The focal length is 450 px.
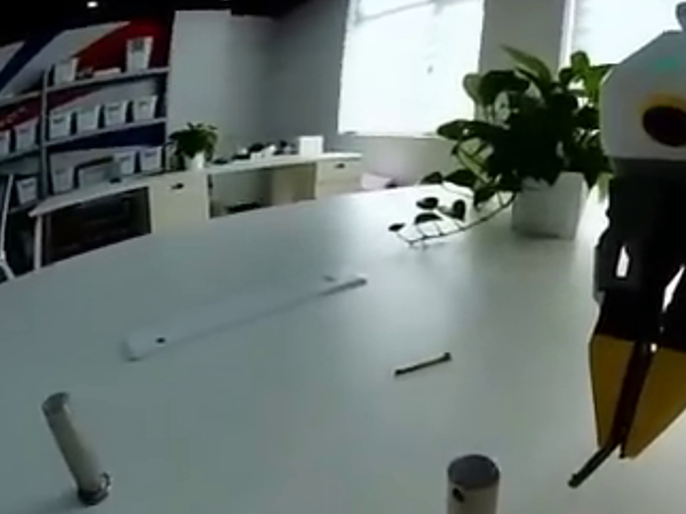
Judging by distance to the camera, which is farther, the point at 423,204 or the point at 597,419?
the point at 423,204

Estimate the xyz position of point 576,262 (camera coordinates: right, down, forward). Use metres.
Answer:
(0.349, 0.000, 0.615)

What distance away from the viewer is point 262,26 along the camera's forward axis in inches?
210.62

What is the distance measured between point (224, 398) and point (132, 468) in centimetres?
9.3

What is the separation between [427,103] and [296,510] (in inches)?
140.34

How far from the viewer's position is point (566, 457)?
0.223 metres

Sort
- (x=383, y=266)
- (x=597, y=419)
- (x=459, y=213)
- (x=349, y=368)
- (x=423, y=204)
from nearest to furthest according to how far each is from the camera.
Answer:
1. (x=597, y=419)
2. (x=349, y=368)
3. (x=383, y=266)
4. (x=459, y=213)
5. (x=423, y=204)

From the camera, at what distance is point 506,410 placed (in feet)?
0.908

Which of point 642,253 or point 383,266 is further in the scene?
point 383,266

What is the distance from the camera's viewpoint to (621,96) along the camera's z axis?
0.145 m

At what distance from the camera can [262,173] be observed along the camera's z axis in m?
4.193

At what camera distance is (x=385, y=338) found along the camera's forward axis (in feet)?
1.300

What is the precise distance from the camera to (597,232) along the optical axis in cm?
82.6

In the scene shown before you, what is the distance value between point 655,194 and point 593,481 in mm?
163

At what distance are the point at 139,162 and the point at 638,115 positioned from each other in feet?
17.831

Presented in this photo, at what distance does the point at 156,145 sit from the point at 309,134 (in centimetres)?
186.5

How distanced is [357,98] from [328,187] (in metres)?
1.311

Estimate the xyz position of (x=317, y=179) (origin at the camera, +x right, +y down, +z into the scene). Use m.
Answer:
(-0.209, -0.576, 3.353)

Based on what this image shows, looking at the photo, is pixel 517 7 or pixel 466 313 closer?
pixel 466 313

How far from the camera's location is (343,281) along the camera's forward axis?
1.814 ft

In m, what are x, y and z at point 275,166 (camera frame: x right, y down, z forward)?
(-0.593, -0.750, 3.695)

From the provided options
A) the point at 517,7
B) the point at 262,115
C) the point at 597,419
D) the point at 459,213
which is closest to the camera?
the point at 597,419

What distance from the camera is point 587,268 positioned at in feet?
1.928
